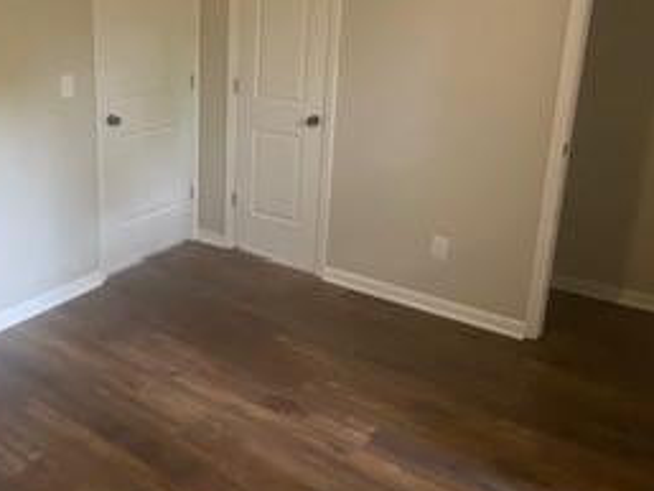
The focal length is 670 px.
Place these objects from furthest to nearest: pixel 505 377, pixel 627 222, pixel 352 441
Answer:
pixel 627 222 → pixel 505 377 → pixel 352 441

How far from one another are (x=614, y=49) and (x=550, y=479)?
222 centimetres

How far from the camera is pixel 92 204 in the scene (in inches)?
135

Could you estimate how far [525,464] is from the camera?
2606 millimetres

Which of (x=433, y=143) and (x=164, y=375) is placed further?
(x=433, y=143)

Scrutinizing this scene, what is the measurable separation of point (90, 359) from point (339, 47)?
2.00 m

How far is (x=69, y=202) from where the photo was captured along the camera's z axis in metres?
3.29

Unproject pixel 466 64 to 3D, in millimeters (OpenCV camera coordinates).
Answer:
(629, -874, 3219)

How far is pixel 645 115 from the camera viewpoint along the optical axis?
369 centimetres

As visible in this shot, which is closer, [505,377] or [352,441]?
[352,441]

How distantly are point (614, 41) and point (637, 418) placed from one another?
1.86m

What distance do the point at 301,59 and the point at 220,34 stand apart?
57 centimetres

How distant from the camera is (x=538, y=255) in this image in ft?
10.9

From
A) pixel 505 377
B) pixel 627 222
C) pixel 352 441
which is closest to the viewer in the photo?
pixel 352 441

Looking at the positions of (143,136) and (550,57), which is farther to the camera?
(143,136)

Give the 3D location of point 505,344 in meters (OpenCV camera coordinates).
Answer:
(0.78, 0.43, 3.41)

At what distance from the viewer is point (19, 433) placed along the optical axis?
241 centimetres

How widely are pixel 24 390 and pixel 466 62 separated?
8.05ft

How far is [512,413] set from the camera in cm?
289

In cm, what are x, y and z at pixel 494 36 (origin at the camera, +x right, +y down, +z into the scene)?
(74, -97, 312)

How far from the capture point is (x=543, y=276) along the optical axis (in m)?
3.36

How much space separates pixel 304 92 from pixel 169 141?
875mm

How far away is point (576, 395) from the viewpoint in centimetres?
305
